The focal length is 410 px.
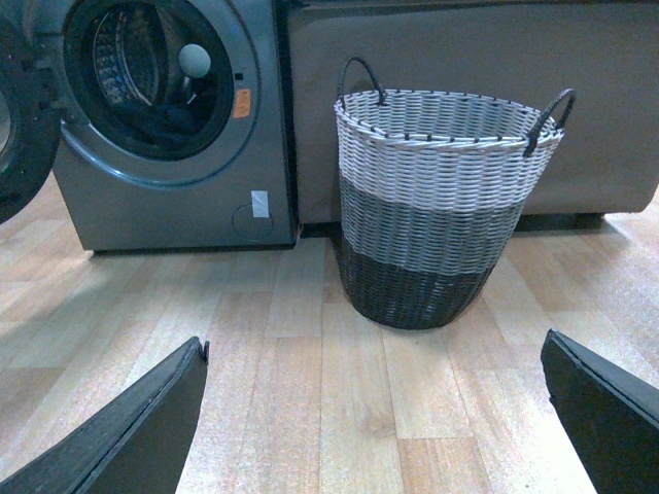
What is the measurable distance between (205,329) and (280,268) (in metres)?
0.270

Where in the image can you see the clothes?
[165,124]

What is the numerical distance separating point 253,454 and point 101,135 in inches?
29.91

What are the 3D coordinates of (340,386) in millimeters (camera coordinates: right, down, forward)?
(19, 249, 756)

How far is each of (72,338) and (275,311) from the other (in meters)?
0.437

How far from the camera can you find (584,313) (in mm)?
915

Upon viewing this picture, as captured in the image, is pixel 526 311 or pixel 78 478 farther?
pixel 526 311

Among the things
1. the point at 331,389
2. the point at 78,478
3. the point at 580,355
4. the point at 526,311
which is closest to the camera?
the point at 78,478

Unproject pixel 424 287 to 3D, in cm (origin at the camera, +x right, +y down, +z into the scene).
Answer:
(18.8, 7.1, 81.4)

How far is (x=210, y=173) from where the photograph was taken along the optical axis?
3.305 ft

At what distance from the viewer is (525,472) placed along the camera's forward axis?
0.600m

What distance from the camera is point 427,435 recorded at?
66.2 centimetres

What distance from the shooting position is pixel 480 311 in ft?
3.039

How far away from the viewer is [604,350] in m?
0.824

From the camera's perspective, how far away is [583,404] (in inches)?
3.41

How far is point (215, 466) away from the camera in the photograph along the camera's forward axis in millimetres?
620

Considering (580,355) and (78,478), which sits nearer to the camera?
(78,478)

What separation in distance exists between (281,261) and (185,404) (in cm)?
101.8
